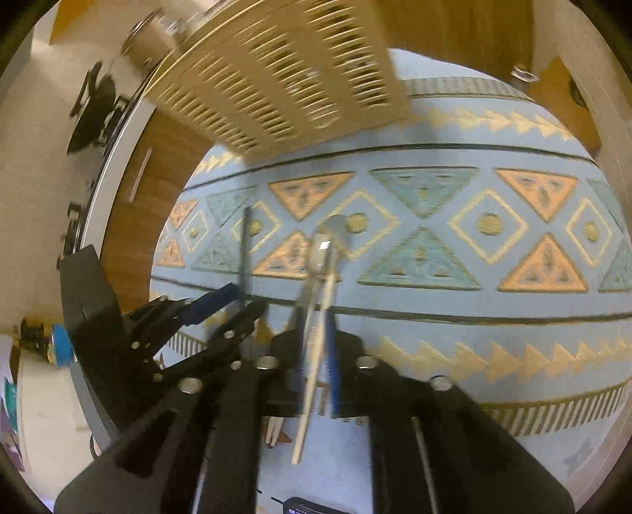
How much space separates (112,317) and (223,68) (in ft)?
0.529

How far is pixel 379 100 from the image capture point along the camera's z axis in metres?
0.163

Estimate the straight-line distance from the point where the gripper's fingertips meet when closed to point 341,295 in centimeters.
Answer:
5.4

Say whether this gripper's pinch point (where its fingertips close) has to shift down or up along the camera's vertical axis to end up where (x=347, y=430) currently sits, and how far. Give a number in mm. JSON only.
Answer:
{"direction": "down", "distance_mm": 99}

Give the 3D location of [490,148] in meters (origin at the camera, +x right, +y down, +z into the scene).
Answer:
(0.139, -0.086, 0.141)

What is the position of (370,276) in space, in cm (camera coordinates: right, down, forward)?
(4.0, 1.3, 17.2)

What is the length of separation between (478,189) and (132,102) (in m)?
0.892

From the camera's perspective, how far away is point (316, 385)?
0.174 m

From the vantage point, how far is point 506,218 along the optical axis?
13.1 centimetres

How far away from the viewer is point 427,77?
0.567ft

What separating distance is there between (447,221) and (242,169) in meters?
0.217

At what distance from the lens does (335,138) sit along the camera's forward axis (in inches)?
8.11

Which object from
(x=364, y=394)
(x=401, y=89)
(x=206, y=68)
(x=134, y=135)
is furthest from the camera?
(x=134, y=135)

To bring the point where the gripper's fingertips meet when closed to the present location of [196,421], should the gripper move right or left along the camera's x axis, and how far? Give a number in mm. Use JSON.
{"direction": "left", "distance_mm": 37}

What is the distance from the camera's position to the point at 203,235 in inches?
10.52

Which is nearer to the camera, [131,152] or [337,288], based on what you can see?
[337,288]

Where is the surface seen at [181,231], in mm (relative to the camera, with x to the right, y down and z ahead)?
(-182, -35, 295)

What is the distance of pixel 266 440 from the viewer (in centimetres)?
18.2

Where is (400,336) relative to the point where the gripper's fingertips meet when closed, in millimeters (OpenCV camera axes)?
(58, 18, 25)

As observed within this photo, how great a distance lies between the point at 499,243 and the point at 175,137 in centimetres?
71.2

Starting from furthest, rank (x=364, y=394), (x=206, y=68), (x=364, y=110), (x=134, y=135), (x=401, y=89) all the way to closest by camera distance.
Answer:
(x=134, y=135), (x=364, y=110), (x=401, y=89), (x=206, y=68), (x=364, y=394)

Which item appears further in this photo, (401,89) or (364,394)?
(401,89)

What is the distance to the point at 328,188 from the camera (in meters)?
0.201

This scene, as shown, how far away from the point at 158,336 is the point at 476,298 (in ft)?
0.777

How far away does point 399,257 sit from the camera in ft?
0.541

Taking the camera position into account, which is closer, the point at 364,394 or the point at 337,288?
the point at 364,394

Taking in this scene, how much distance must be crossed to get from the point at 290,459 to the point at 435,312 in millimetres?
186
